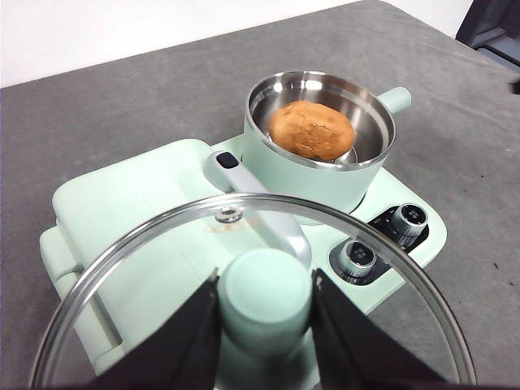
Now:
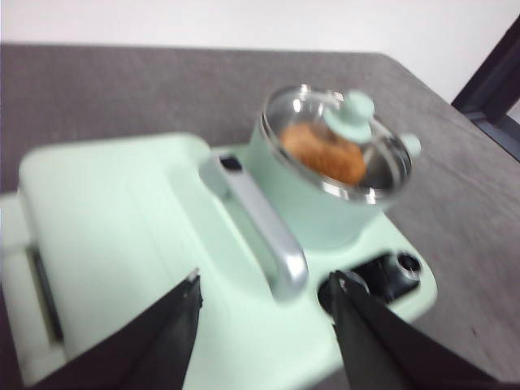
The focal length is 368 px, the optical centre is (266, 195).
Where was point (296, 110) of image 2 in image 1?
[279, 93]
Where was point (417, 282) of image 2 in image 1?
[426, 230]
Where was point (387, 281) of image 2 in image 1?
[395, 234]
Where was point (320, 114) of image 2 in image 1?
[302, 92]
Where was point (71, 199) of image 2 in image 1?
[100, 220]
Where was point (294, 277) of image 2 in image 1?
[299, 254]
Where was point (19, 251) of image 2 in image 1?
[68, 272]
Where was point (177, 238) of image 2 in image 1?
[195, 235]
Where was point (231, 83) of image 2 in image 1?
[224, 71]
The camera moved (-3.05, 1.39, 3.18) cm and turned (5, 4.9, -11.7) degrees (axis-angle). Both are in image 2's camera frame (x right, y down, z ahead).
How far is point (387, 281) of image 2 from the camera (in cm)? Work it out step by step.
Same point in image 1: (395, 234)
Lens distortion: small
Corrected for the turn = (395, 234) rotated by (-5, -4.9, 11.7) degrees = (349, 287)
Shift in x = 349 − 387 = -38 px
Pixels from centre = 349 − 266 = 83 px
Depth = (focal length × move right − pixels from centre × move ahead) / shift = (368 × (-3.05) − 83 × 3.18) / (-38) = (-1122.4 − 263.94) / (-38) = -1386.34 / (-38) = 36.5 cm
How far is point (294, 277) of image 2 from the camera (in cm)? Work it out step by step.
Same point in image 1: (299, 254)
Lens distortion: small
Corrected for the turn = (299, 254) rotated by (-5, -4.9, 11.7) degrees = (252, 289)
Shift in x = 252 − 294 = -42 px
Pixels from centre = 252 − 266 = -14 px
Depth = (focal length × move right − pixels from centre × move ahead) / shift = (368 × (-3.05) − (-14) × 3.18) / (-42) = (-1122.4 − (-44.52)) / (-42) = -1077.88 / (-42) = 25.7 cm
